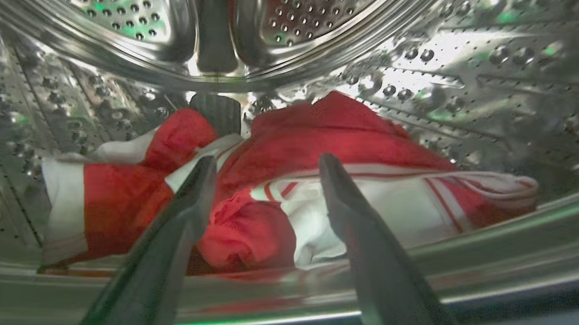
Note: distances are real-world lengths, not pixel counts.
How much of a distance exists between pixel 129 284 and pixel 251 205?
0.10 metres

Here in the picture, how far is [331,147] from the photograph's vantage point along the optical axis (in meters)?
0.17

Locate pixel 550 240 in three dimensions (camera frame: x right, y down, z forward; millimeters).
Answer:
(102, 31, 105)

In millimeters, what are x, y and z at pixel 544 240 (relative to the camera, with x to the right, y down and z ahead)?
(101, 31, 107)

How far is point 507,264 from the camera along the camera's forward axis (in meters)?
0.11

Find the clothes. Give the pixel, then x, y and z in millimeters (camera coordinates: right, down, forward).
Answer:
(307, 138), at (11, -16, 172)

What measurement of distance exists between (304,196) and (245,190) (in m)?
0.04

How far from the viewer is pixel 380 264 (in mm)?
67

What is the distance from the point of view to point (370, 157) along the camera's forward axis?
0.17m

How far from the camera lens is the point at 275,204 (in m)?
0.16

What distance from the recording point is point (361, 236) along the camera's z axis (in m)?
0.07

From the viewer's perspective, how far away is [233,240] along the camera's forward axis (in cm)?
15.9

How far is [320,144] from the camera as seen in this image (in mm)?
174

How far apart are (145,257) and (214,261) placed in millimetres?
95

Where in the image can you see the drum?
(466, 68)
